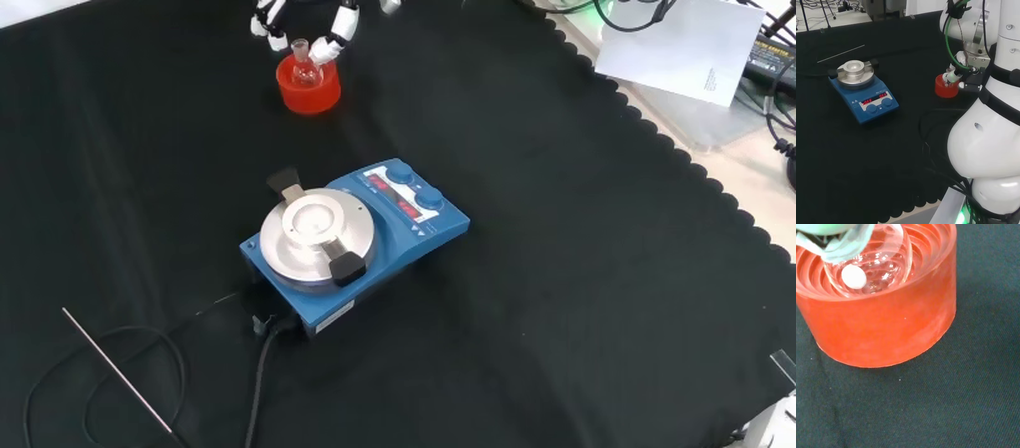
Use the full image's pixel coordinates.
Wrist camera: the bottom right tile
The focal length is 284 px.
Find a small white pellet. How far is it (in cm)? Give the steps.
Location: (853, 275)
Edges: (844, 267), (863, 286)
Apparent size = √((863 - 844)² + (286 - 267)²) = 27 px
Real size ≈ 1.3 cm
Distance from the camera = focal length · real size / apparent size = 284 · 1.3 / 27 = 13.7 cm
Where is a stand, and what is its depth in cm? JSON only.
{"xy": [876, 326], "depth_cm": 13.6}
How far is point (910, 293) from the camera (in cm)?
12.7
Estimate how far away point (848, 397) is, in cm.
15.1
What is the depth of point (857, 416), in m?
0.143
